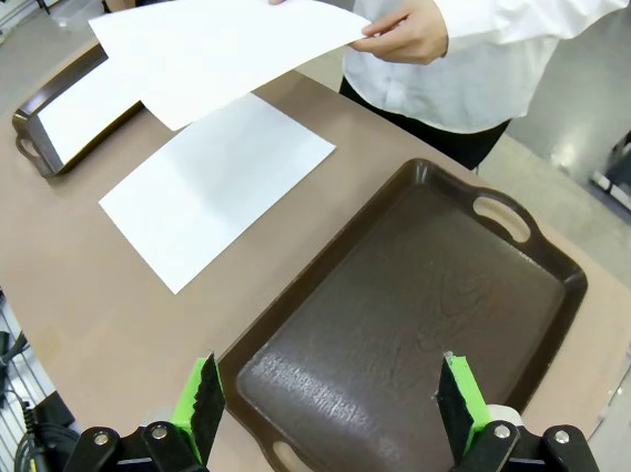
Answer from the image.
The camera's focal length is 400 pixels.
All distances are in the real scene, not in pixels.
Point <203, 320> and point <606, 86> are 269.8 cm apart.
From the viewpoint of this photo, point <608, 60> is 209.2 cm away.
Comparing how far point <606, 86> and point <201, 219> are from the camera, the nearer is point <201, 219>.
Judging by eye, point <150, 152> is 57.9 cm from the camera.
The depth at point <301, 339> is 43.1 cm.
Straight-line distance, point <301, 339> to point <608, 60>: 298.9 cm.
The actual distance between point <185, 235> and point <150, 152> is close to 17.2 cm.
